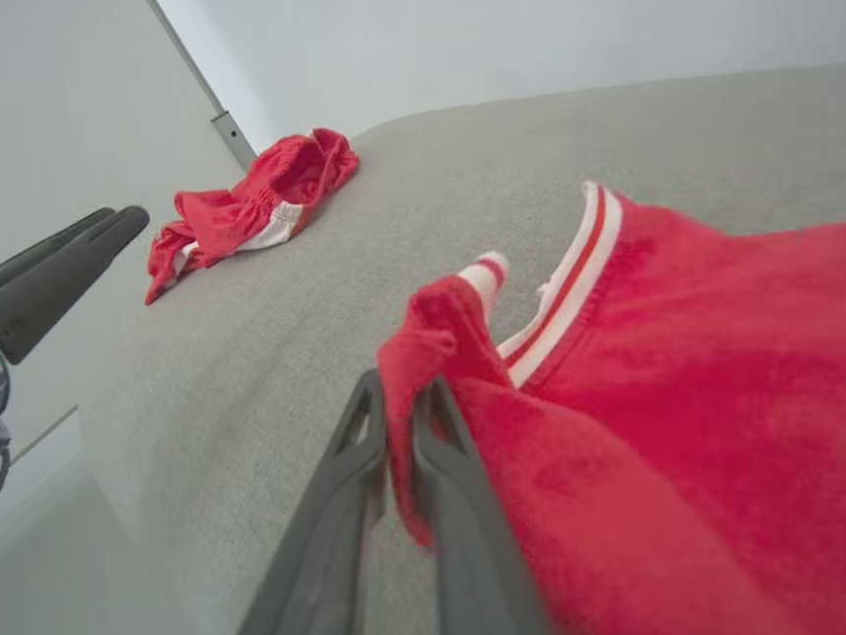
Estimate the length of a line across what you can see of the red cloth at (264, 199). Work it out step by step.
Actual span ~ 23.0 cm
Edges: (148, 260), (354, 153)
Apparent span = sqrt((354 - 148)**2 + (260 - 153)**2) = 232 px
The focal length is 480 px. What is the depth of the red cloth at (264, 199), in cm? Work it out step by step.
Distance = focal length * actual span / apparent span = 480 * 23.0 / 232 = 47.6 cm
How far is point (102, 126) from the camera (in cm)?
90.6
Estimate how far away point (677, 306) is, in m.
0.162
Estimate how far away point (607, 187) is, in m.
0.259
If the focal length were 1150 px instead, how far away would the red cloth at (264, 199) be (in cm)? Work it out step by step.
Distance = focal length * actual span / apparent span = 1150 * 23.0 / 232 = 114.0 cm
